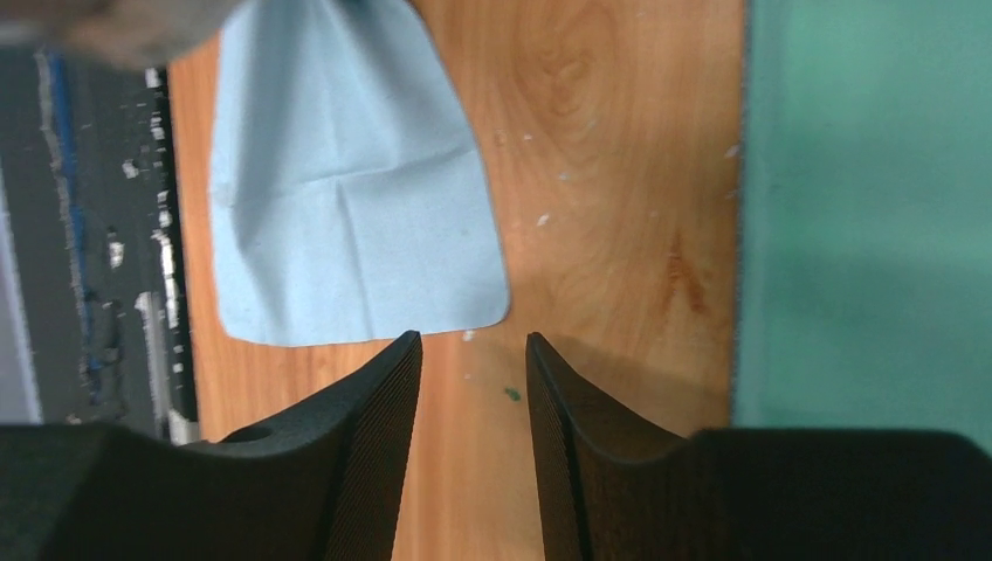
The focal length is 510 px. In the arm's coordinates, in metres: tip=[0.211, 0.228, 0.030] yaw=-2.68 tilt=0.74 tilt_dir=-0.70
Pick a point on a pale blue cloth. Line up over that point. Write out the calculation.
Pale blue cloth: at (359, 256)
Going straight down, the gripper lands at: (493, 326)
Gap right in the picture ≈ -0.051 m
Gap up in the picture ≈ 0.020 m
Picture right, in the arm's axes = (cos(yaw), sin(yaw)) = (cos(-2.68), sin(-2.68)) = (-0.895, -0.445)
Picture up, in the arm's axes = (-sin(yaw), cos(yaw)) = (0.445, -0.895)
Move = gap right × picture right + gap up × picture up = -0.051 × (-0.895, -0.445) + 0.020 × (0.445, -0.895) = (0.055, 0.005) m
Target = tip + move = (0.211, 0.228) + (0.055, 0.005) = (0.266, 0.233) m
Distance to move = √(0.055² + 0.005²) = 0.055 m
Already lined up (within 0.02 m)? 0.055 ≥ 0.02, so no
